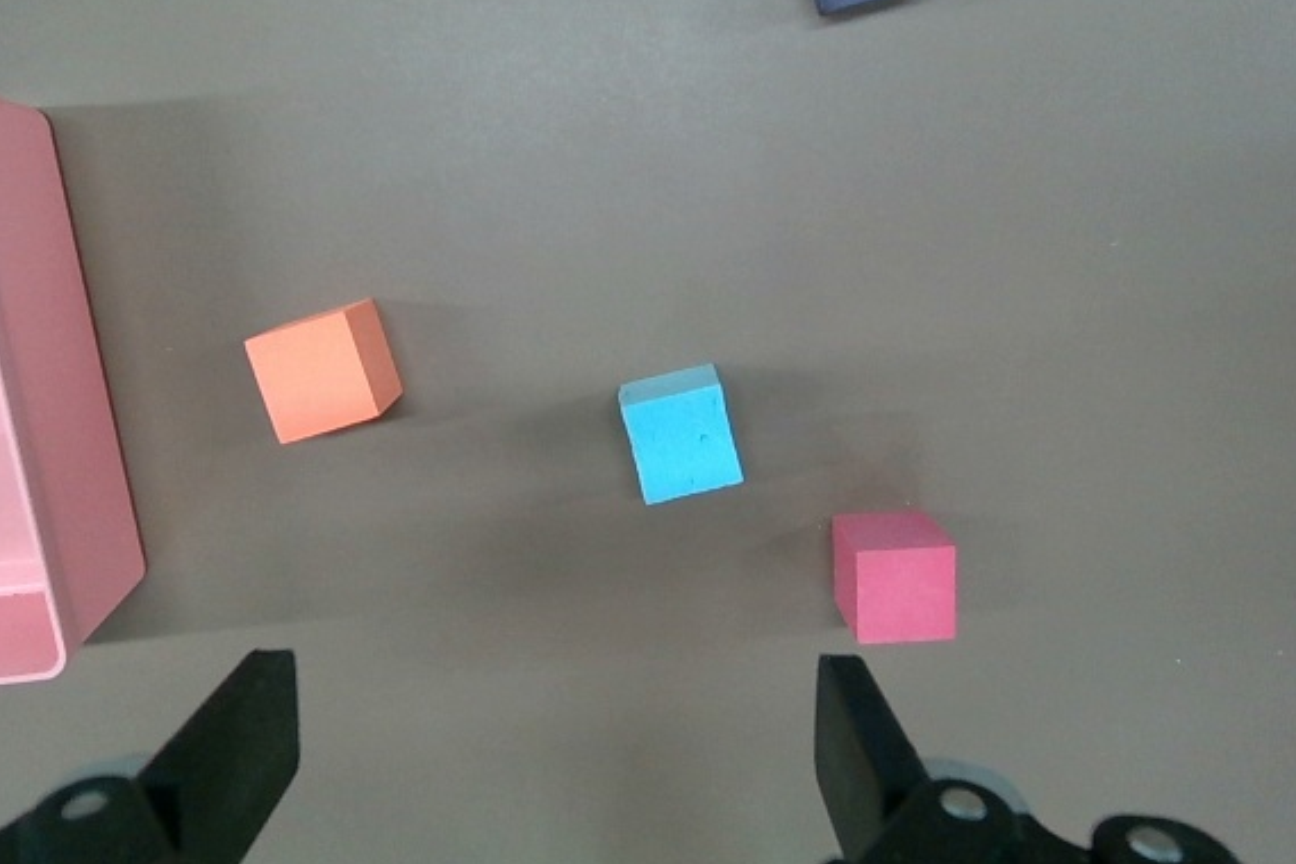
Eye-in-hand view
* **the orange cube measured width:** 77 mm
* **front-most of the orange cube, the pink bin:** the orange cube
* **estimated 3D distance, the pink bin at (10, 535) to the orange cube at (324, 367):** 267 mm
